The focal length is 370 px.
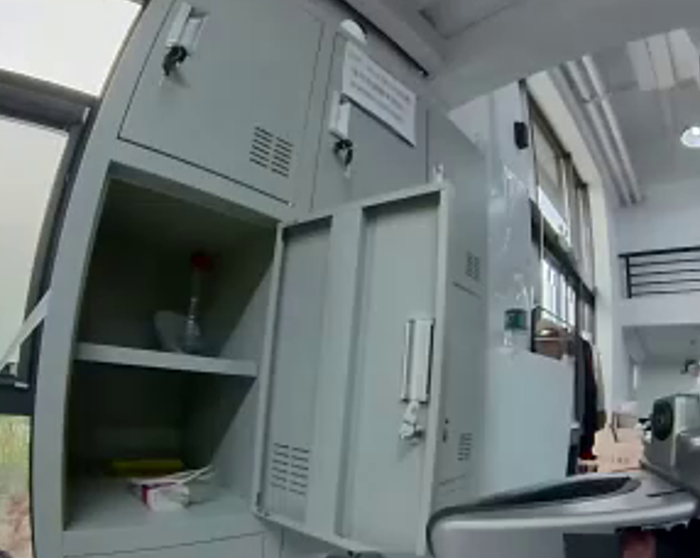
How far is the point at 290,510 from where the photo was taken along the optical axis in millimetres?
403

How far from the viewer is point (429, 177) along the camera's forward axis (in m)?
0.84

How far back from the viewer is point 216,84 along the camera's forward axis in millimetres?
508

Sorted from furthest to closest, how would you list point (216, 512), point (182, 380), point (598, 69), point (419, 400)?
1. point (598, 69)
2. point (182, 380)
3. point (216, 512)
4. point (419, 400)

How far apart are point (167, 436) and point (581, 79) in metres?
5.60

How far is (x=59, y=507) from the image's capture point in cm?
27.1

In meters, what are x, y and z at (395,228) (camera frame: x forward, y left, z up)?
(0.446, -0.053, 0.060)

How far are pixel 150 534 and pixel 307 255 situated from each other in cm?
40.7

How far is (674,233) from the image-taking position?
5165 mm

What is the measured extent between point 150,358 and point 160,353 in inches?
0.59

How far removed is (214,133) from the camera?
19.40 inches

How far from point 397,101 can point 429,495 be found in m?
0.78

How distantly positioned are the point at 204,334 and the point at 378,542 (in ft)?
1.72

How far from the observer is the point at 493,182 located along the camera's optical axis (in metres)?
1.14

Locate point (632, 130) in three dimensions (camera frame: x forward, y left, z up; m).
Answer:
(4.815, -4.132, 2.413)

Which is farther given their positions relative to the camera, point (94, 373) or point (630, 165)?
point (630, 165)

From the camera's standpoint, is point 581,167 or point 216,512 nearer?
point 216,512

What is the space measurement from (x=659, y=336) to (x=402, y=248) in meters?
6.94

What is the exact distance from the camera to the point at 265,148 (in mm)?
548

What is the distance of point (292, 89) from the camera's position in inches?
23.81

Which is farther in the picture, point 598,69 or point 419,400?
point 598,69

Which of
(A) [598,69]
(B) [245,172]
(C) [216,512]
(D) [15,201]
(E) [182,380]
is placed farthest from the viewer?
(A) [598,69]

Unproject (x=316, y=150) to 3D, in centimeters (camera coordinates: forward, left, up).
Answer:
(61.7, 5.3, 21.3)
